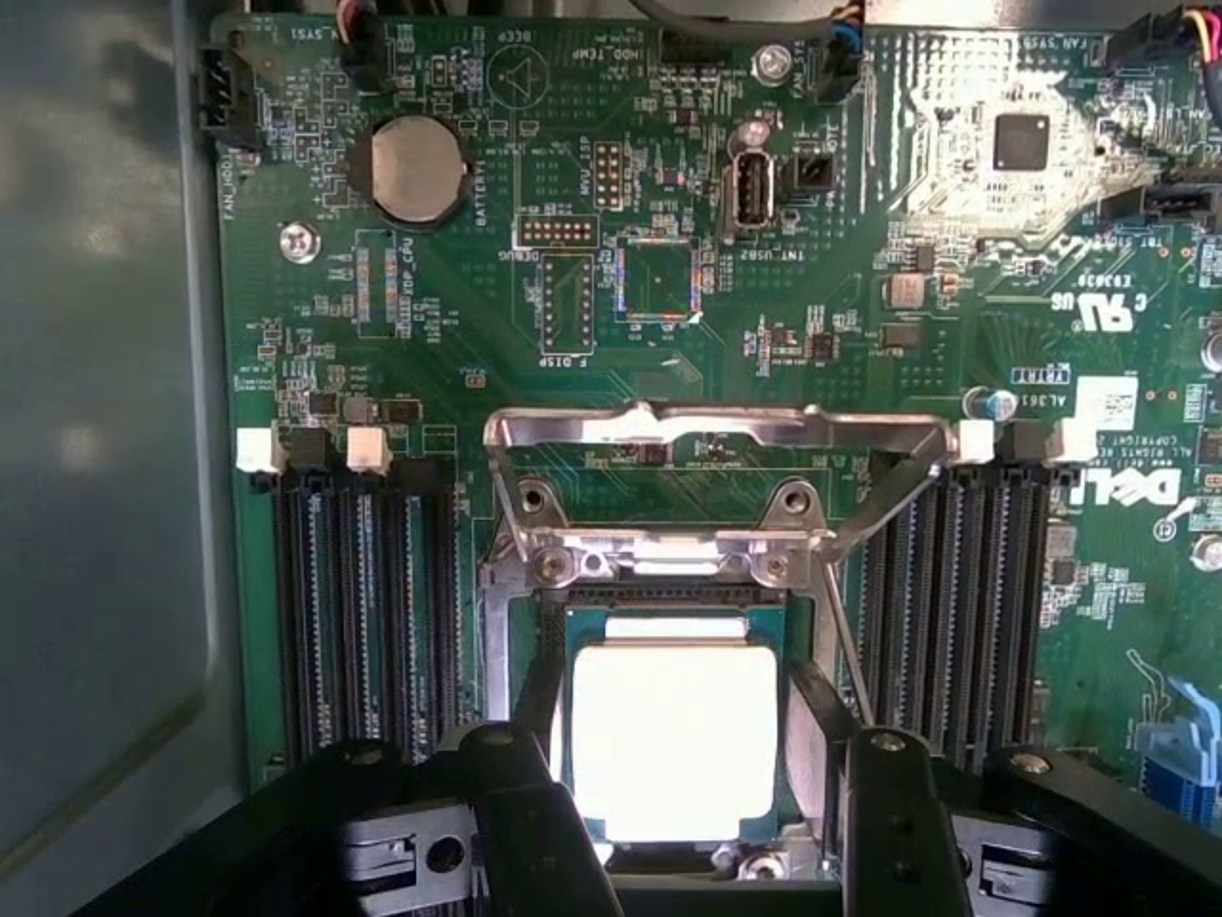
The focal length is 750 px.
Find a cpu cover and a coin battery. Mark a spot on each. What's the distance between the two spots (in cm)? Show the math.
Cpu cover: pixel (669, 558), depth ≈ 15.2 cm
Coin battery: pixel (417, 170), depth ≈ 14.4 cm
Offset across the image ≈ 9.0 cm
Depth offset = 15.2 - 14.4 = 0.8 cm
Straight-line distance = sqrt(offset across the image^2 + depth offset^2) = sqrt(9.0^2 + 0.8^2) = 9.0 cm
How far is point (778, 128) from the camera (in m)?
0.149
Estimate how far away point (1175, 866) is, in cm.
7.7
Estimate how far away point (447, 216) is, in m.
0.148
